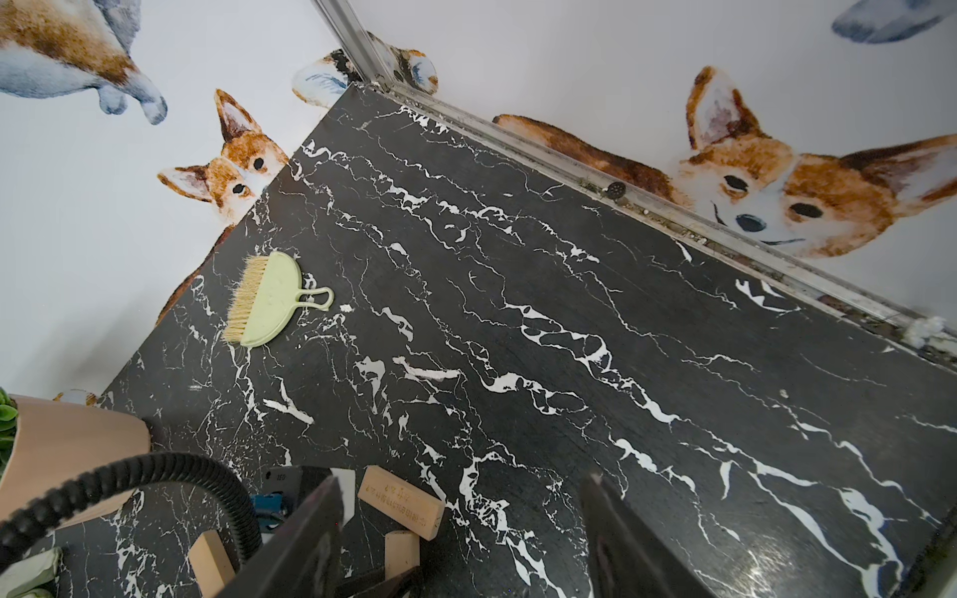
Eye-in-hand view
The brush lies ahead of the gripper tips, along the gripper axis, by 0.32 m.
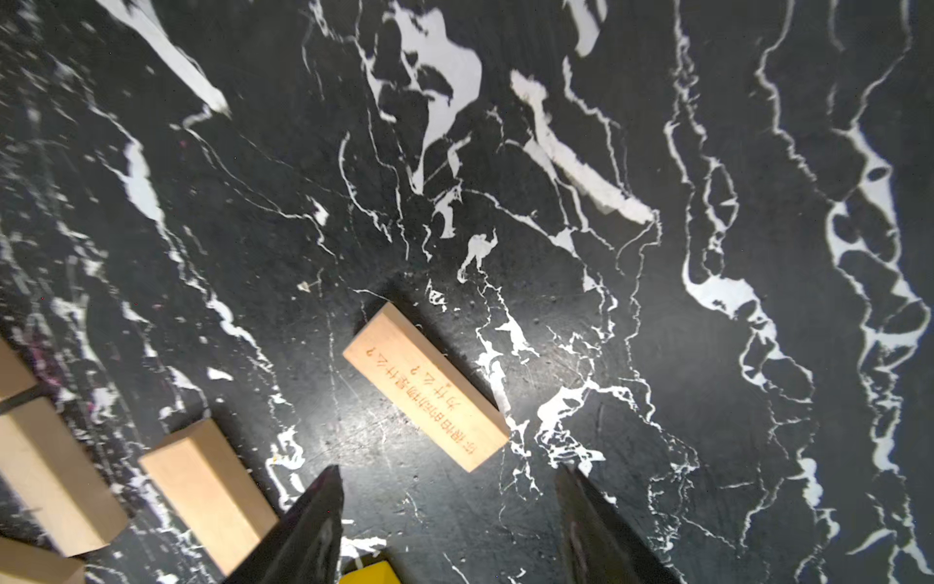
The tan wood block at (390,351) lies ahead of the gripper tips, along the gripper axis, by 0.04 m.
